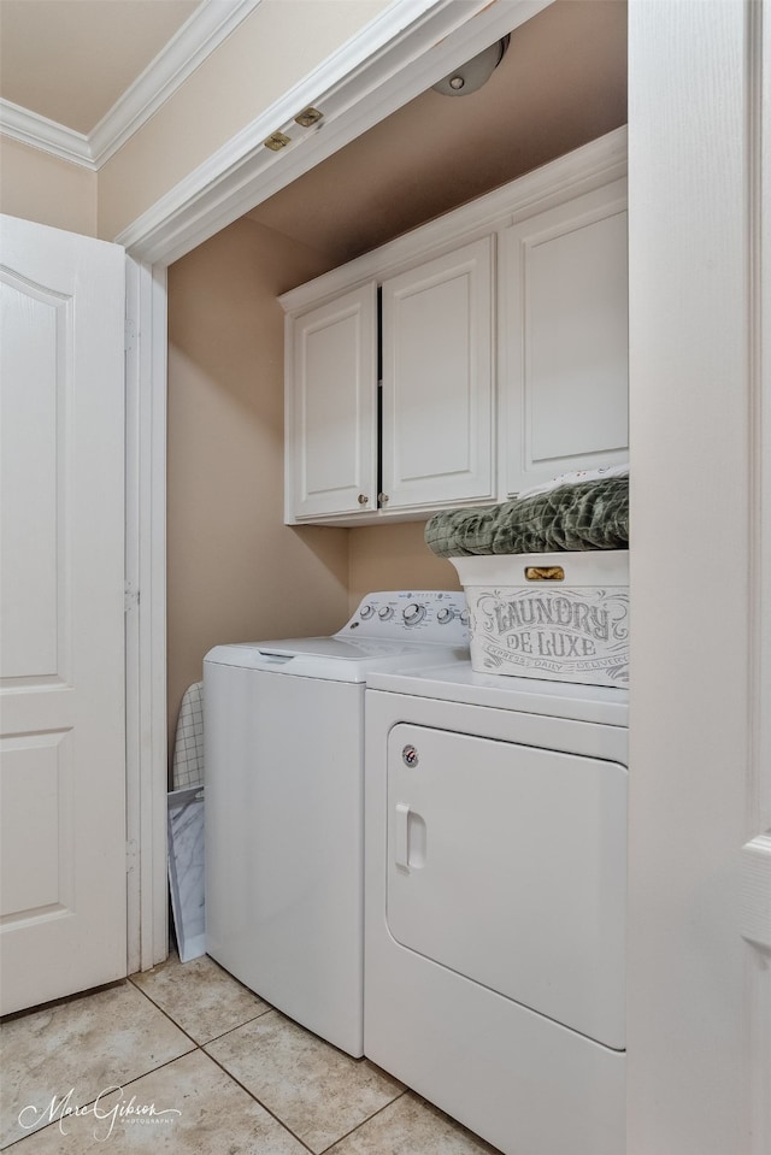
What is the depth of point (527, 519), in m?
1.273
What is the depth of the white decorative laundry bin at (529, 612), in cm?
131.9
